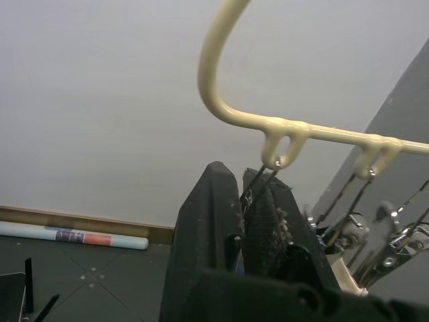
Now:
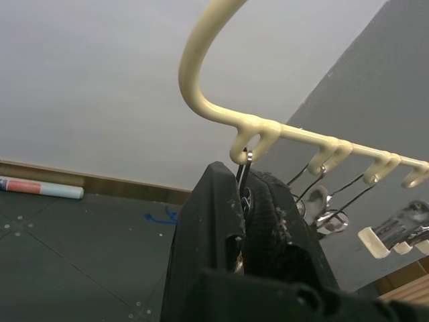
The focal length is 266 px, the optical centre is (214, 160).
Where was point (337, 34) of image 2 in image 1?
[390, 59]
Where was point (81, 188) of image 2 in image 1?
[146, 239]
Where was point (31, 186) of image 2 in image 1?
[103, 239]
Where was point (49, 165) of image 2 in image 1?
[118, 218]
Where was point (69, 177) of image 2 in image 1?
[135, 228]
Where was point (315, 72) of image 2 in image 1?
[372, 101]
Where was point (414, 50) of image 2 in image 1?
out of view
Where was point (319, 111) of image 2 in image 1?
hidden
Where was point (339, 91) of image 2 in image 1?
[404, 116]
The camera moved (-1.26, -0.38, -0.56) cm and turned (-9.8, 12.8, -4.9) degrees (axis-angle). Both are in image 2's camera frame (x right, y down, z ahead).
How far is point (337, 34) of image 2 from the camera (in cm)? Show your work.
In image 1: (390, 59)
Lens distortion: small
With the camera's turn undone = (390, 59) rotated by (9.8, -12.8, 4.9) degrees = (333, 31)
Shift in x = 333 - 337 = -4 px, too small to triangulate
Estimated depth ≈ 79.4 cm
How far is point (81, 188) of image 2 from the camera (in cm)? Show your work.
In image 1: (146, 239)
Lens distortion: small
With the camera's turn undone = (146, 239) rotated by (9.8, -12.8, 4.9) degrees = (76, 187)
Shift in x = 76 - 81 = -5 px, too small to triangulate
Estimated depth ≈ 92.5 cm
